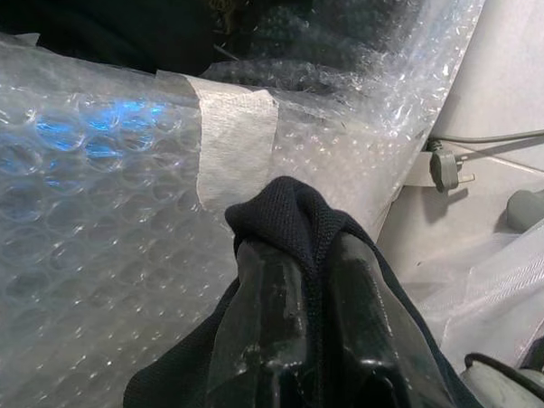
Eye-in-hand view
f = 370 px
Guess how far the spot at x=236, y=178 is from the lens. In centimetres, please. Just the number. 13.0
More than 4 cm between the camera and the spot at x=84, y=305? yes
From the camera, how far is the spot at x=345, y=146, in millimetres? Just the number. 191
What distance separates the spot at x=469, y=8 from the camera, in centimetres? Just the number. 25.7
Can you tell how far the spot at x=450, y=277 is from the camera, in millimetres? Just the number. 456
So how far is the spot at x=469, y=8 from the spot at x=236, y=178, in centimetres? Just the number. 23.5
